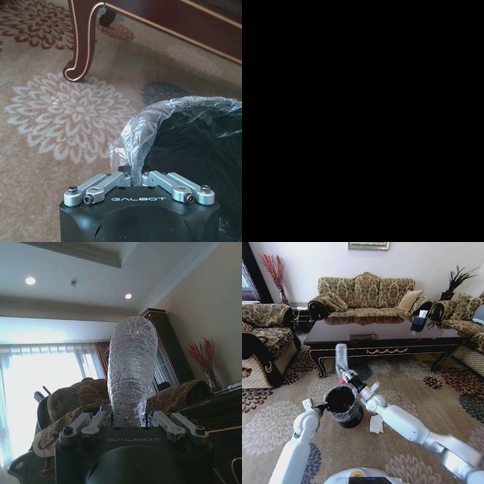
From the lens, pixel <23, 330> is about 3.1m away.
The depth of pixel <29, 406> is 3.2m.
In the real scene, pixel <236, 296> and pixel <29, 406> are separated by 3.4m, point to point.
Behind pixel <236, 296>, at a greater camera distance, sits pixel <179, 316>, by 0.7m.
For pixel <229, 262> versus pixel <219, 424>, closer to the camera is pixel <219, 424>.
